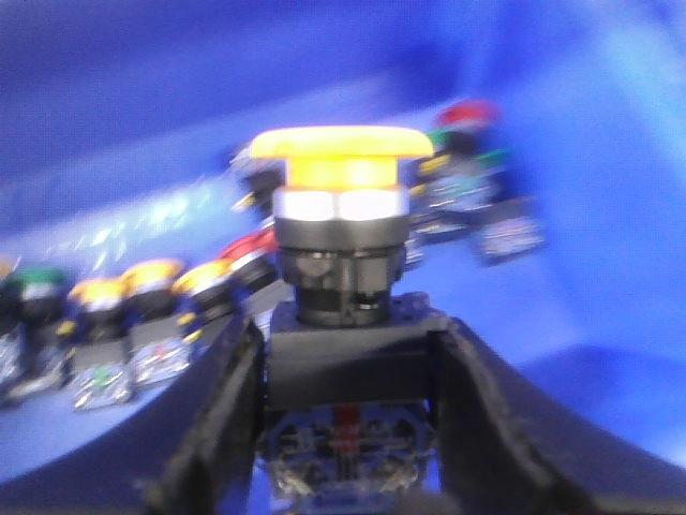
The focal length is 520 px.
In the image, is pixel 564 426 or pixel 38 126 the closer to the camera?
pixel 564 426

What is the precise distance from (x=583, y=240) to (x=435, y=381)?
0.26m

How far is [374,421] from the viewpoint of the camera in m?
0.10

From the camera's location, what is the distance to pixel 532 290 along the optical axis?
37.7 centimetres

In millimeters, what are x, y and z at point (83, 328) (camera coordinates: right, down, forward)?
(-167, 61, 338)

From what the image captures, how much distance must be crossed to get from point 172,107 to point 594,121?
10.94 inches

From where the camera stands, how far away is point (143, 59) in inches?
12.91

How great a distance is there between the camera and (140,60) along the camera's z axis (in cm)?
32.8

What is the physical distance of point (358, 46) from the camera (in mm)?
392

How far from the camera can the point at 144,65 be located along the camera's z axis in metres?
0.33

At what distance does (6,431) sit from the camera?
337 mm

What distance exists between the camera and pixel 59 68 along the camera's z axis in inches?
12.27

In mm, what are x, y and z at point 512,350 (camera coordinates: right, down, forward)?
(117, 80, 365)

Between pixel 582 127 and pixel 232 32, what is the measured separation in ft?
0.72

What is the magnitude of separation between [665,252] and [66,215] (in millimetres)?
385

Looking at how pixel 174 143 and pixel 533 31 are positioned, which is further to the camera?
pixel 174 143

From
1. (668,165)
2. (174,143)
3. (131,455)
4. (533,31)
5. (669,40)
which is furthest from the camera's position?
(174,143)

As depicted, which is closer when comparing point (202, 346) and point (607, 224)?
point (607, 224)

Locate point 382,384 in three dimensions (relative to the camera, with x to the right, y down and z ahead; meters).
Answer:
(0.007, 0.028, 0.099)

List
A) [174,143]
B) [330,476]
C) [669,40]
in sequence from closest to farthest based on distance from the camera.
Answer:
[330,476]
[669,40]
[174,143]

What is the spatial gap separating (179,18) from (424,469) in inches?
11.36

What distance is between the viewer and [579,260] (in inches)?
13.33

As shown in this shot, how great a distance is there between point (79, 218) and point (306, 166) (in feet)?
1.13
